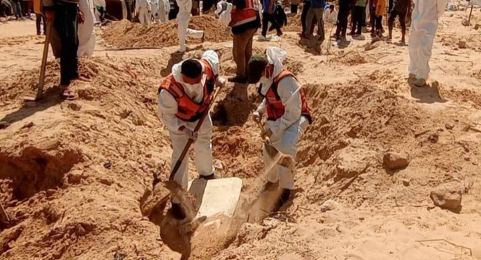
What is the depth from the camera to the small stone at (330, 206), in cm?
416.0
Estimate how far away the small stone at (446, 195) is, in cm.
392.4
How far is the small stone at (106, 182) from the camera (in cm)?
457.8
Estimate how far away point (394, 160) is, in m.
4.645
